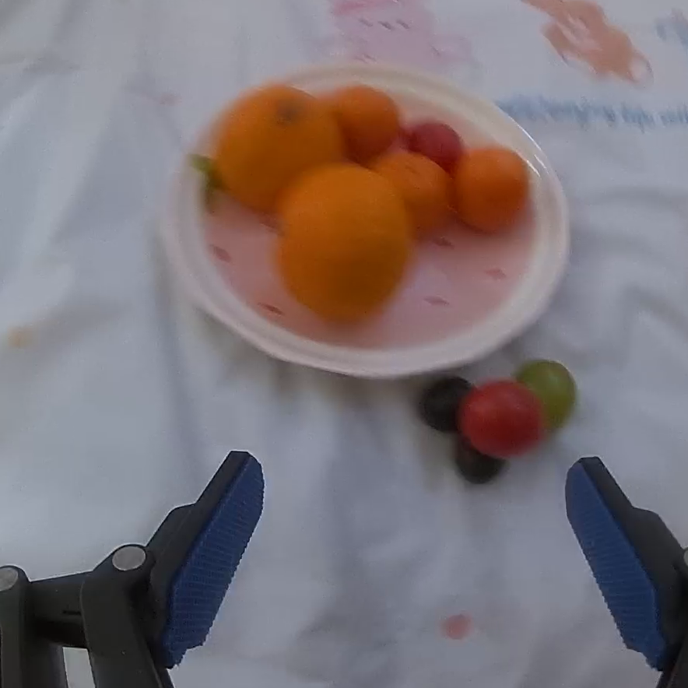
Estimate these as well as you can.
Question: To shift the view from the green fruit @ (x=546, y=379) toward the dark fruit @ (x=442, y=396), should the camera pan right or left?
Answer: left

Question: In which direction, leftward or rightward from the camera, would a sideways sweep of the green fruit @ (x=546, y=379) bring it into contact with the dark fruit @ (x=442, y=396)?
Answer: leftward

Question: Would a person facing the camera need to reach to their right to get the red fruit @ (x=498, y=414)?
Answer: no

